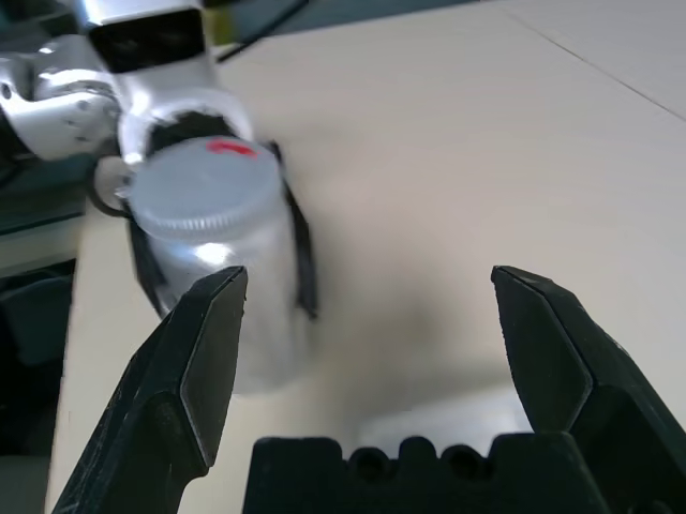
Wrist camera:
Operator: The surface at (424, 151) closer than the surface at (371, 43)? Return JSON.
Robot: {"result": true}
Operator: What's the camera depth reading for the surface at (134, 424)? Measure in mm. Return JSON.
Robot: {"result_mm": 72}
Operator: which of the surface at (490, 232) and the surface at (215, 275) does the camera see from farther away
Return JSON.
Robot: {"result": "surface at (490, 232)"}
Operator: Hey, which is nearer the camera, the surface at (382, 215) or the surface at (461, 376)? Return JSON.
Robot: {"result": "surface at (461, 376)"}
